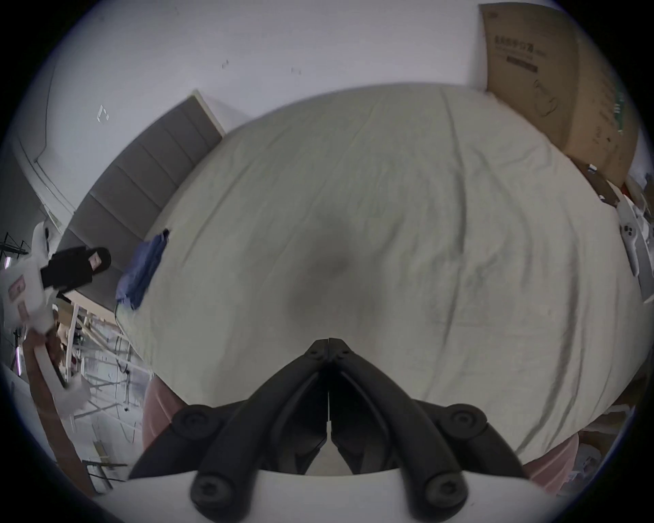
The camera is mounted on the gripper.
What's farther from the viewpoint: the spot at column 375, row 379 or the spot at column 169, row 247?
the spot at column 169, row 247
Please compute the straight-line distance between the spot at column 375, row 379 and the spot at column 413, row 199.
25.2 cm
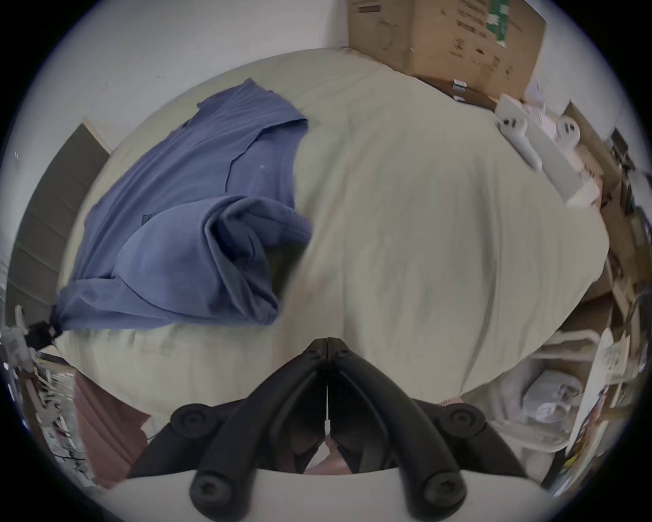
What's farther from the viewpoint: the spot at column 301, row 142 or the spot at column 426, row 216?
the spot at column 301, row 142
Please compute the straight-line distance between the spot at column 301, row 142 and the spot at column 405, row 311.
20.3 cm
